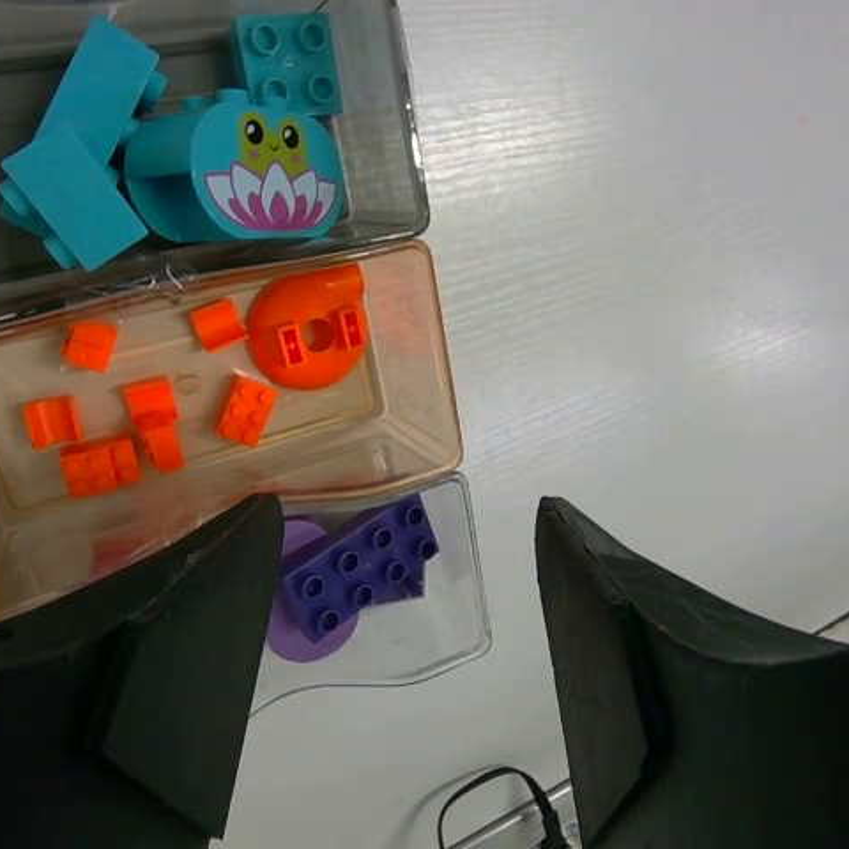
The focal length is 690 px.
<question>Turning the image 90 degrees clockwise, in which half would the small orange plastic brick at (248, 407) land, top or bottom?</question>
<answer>top</answer>
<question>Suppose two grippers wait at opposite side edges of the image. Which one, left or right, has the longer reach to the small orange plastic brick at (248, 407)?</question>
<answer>right</answer>
